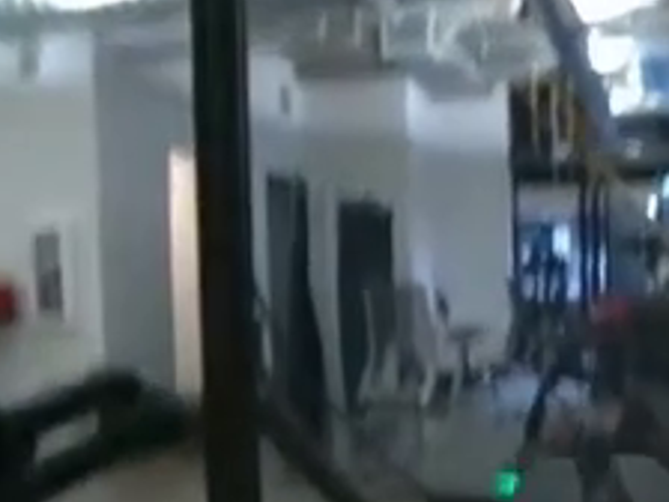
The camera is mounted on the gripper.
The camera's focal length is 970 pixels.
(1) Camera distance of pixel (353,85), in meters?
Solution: roughly 5.267 meters
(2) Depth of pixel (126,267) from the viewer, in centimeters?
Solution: roughly 531.5 centimeters
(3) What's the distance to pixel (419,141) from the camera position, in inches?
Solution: roughly 205.7 inches
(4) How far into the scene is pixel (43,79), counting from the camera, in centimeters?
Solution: roughly 530.9 centimeters
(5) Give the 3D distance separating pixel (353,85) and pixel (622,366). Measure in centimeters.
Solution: roughly 476.8 centimeters
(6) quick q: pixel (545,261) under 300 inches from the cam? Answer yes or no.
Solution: yes
